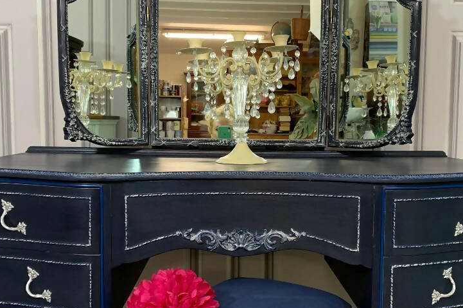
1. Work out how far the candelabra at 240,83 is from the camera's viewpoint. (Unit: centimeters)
The depth is 167.1cm.
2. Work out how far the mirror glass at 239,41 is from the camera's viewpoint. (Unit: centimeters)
The depth is 172.3cm.
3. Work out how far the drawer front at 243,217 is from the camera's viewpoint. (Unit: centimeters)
The depth is 146.4cm.
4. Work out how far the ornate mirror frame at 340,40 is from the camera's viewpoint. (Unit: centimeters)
The depth is 179.5cm.
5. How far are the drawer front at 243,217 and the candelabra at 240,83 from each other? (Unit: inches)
My estimate is 14.0in.
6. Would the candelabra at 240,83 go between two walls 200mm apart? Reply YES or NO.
NO
